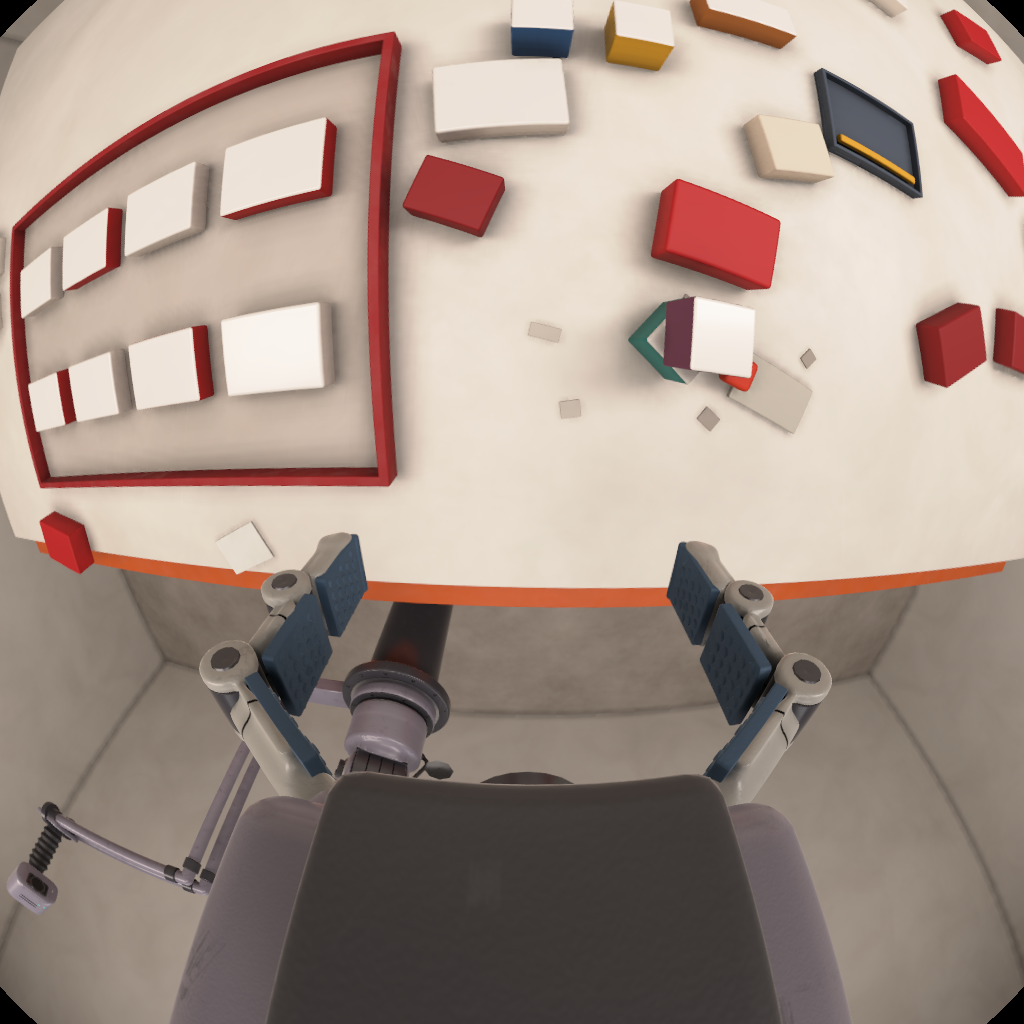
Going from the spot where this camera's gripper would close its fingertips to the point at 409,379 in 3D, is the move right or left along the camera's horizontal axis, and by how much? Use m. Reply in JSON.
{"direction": "left", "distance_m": 0.110}

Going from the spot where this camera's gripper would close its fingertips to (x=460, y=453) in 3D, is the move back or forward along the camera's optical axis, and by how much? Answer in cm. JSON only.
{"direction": "forward", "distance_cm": 31.7}

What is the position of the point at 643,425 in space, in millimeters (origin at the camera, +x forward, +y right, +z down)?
(439, 144, -95)

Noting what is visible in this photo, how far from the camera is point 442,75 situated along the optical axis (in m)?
0.249

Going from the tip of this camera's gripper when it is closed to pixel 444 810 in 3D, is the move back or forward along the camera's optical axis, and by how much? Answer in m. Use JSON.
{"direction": "back", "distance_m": 0.115}

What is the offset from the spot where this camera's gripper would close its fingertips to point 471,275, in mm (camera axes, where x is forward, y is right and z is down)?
(235, -43, -254)

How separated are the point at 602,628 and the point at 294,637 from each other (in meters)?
1.679

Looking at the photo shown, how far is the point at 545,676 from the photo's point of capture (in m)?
1.779

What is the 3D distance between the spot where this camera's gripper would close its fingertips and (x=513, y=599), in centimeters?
48.9

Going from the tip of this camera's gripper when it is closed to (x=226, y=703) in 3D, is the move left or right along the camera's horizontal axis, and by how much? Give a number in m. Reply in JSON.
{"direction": "left", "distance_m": 0.066}

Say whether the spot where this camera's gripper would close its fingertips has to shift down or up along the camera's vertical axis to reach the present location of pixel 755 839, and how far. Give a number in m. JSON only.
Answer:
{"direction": "down", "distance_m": 0.022}

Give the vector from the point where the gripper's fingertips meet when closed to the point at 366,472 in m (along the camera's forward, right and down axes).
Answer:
(0.304, -0.162, -0.062)

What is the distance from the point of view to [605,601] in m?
0.615

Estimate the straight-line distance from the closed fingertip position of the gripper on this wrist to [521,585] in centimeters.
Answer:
39.9

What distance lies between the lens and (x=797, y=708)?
0.235 ft

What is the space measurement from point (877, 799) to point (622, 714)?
58.59 inches

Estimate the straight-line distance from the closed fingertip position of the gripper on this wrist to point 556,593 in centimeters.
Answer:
48.5

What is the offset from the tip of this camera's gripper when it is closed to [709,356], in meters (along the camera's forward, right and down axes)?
(0.150, 0.152, -0.140)

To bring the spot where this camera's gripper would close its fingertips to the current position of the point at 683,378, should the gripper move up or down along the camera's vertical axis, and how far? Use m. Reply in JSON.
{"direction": "up", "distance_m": 0.141}

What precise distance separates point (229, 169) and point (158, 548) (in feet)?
1.876
